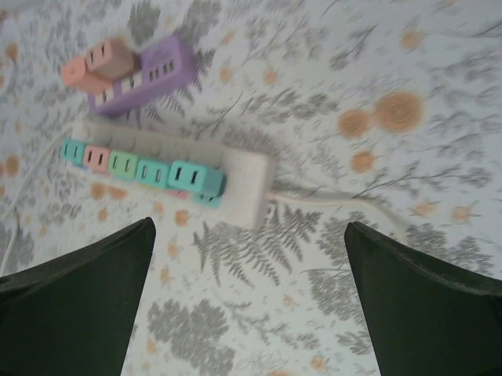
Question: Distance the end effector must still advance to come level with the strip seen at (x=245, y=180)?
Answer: about 126 millimeters

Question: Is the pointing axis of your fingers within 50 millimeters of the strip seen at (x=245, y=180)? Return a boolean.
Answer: false

